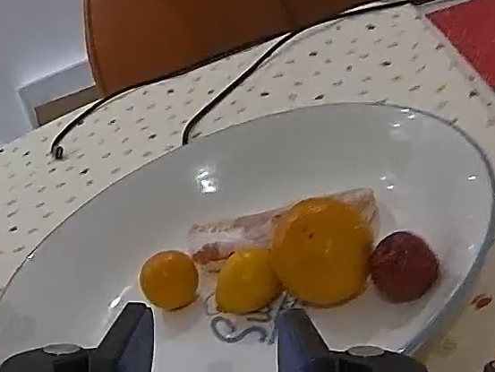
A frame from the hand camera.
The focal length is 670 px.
Input: Say the dark red fruit at <405, 266> is blown leftward. Does it drift toward the edge or the middle of the image?
Output: The middle.
Input: The gripper is over the peeled pink segment and must go to the dark red fruit at <405, 266>. Which way across the image should it move, left or right?
Output: Right.
